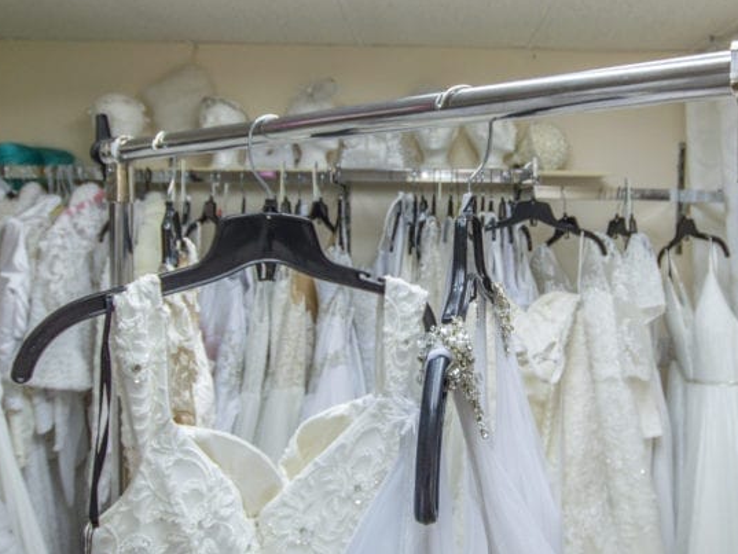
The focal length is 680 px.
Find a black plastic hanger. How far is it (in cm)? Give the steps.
Position in the image: (213, 267)
Endpoints: (18, 348), (318, 241)
Size in pixels = √((318 - 18)² + (348 - 241)²) = 319 px
Actual size ≈ 38.2 cm
Depth = focal length × actual size / size in pixels = 680 × 38.2 / 319 = 81.4 cm
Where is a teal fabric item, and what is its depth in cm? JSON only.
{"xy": [18, 157], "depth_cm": 154.3}
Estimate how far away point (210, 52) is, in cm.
171.9
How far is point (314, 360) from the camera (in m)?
1.361
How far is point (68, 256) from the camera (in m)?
1.364
